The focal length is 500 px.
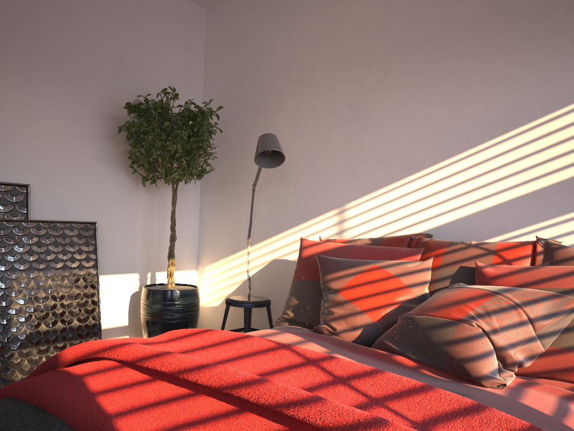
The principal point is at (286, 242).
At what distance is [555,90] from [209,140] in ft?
7.86

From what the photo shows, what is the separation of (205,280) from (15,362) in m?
1.69

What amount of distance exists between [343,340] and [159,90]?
2.80 metres

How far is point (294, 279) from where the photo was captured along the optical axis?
2.85 metres

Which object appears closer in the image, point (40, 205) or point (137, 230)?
point (40, 205)

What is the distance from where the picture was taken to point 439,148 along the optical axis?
9.85 feet

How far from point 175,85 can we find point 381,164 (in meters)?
1.96

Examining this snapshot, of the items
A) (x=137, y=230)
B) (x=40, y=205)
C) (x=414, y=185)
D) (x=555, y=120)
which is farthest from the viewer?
(x=137, y=230)

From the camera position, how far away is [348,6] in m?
3.41

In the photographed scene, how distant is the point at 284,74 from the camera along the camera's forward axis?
378 centimetres

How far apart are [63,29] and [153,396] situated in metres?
2.97

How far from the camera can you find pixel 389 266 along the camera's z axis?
2.55 m

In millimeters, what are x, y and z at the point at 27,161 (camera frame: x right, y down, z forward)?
(-1709, -537, 3272)

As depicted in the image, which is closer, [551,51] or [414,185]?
[551,51]

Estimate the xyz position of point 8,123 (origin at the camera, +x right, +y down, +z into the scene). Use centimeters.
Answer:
(-178, -76, 317)

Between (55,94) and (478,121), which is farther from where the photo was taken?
(55,94)

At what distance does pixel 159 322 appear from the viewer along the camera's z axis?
3.57m

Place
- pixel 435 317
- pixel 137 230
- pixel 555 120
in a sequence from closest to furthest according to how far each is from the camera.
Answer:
pixel 435 317 → pixel 555 120 → pixel 137 230

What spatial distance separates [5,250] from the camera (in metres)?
3.02

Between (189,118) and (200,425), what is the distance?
2764mm

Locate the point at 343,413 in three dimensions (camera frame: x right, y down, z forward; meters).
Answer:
(0.12, 0.38, 1.09)

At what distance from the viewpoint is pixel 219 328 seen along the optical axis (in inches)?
167

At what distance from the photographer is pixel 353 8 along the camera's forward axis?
11.1ft
